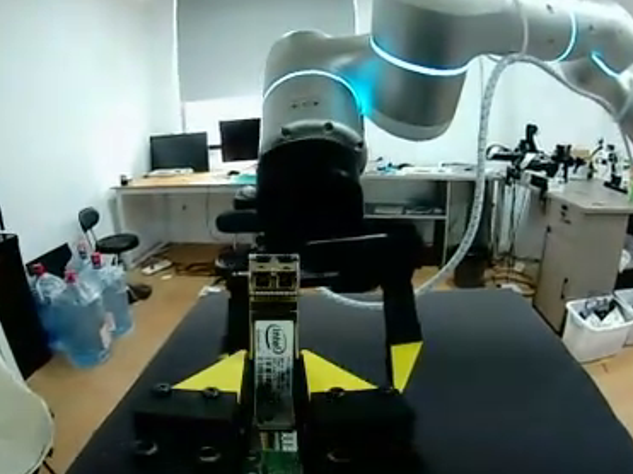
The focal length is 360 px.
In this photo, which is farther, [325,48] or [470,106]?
[470,106]

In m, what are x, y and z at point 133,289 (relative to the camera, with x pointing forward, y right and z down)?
(2.341, -1.308, 0.393)

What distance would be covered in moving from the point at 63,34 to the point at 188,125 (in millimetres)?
1508

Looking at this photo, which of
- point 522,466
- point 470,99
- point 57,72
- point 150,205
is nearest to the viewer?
point 522,466

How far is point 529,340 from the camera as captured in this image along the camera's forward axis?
530 mm

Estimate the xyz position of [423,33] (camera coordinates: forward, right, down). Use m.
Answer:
(0.249, 0.092, -0.163)

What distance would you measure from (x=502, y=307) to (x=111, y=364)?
178.6 cm

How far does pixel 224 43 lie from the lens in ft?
9.191

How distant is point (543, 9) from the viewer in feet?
0.817

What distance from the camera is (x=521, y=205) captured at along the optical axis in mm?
2196

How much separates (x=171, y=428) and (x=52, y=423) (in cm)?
95.2

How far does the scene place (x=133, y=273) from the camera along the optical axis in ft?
8.897

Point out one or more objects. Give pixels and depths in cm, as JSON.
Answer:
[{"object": "module", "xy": [272, 345], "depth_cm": 10.8}]

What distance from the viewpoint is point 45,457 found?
58.8 centimetres

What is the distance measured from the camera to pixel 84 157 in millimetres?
2203

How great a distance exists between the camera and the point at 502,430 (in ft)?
1.162

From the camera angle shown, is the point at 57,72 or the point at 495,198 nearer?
the point at 57,72

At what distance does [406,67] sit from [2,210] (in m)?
2.228
